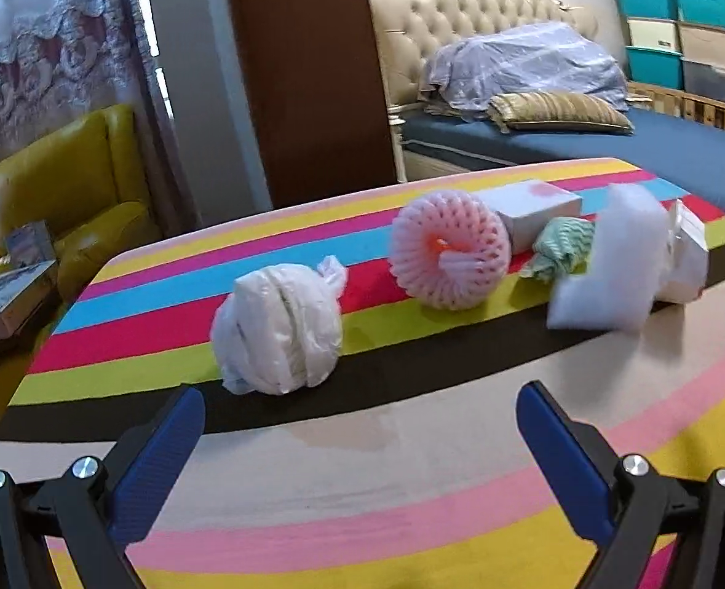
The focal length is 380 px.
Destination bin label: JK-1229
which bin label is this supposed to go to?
It should go to bin JK-1229.
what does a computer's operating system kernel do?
It manages the hardware and shares resources like CPU time and memory between programs.
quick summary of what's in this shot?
A two-jaw gripper faces a table with a colorful striped cloth and several light-colored packaging items on it, with a bed and a yellow armchair in the background.
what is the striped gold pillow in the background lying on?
It's lying on the bed.
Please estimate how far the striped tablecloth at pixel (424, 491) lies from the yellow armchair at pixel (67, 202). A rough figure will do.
About 1.56 metres apart.
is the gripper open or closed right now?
The gripper is open.
